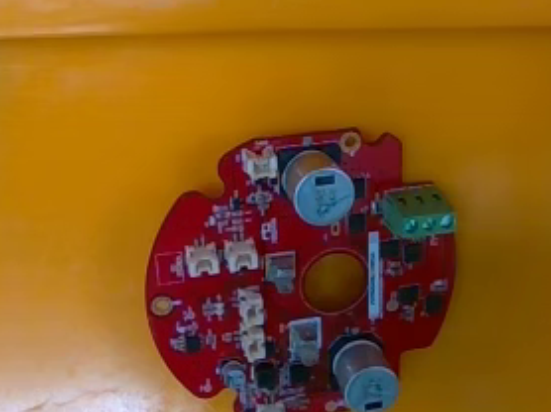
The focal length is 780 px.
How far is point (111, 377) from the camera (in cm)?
24.4
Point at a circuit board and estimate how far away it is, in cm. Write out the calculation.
Pixel: (244, 290)
Endpoints: (147, 299), (455, 264)
Size in the image = √((455 − 147)² + (299 − 264)²) = 310 px
Actual size ≈ 9.1 cm
Depth = focal length × actual size ÷ size in the image = 780 × 9.1 ÷ 310 = 22.9 cm
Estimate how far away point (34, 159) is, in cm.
22.2
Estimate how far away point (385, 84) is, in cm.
21.7
